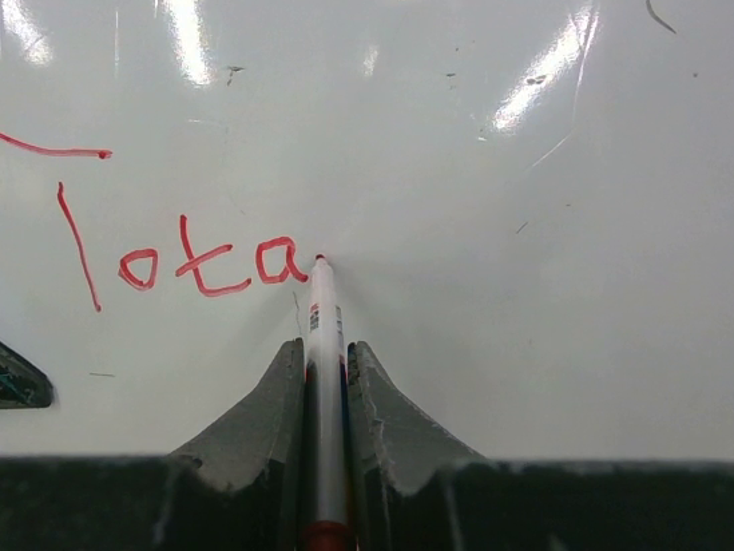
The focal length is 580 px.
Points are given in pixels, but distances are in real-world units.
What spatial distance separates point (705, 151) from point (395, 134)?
9.9 cm

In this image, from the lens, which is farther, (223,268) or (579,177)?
(223,268)

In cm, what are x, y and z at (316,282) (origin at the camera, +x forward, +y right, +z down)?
(19.2, -1.7, 0.3)

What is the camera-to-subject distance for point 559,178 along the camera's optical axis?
196mm

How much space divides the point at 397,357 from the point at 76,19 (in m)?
0.16

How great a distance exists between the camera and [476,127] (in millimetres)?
191

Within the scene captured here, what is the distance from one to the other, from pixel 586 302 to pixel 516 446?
68 mm

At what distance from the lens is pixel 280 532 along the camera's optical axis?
7.0 cm

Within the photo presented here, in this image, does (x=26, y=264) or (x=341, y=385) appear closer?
(x=341, y=385)

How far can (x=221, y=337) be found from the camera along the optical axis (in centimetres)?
23.0

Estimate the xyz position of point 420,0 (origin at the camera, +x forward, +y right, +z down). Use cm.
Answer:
(17.6, 1.6, -8.3)

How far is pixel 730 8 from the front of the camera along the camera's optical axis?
0.571 ft

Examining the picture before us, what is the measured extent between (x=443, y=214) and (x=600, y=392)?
0.311 feet

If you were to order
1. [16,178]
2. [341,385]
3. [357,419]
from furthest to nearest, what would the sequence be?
[16,178], [341,385], [357,419]

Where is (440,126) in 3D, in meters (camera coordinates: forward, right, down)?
(0.191, 0.024, -0.049)

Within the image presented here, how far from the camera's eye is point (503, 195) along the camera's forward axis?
7.83 inches

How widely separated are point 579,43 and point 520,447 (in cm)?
15.3

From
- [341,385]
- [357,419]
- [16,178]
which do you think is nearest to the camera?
[357,419]

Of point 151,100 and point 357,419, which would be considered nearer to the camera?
point 357,419

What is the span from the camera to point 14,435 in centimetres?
26.0

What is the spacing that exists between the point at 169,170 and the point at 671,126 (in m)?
0.17

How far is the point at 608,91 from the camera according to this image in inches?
7.25

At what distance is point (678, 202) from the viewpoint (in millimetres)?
197
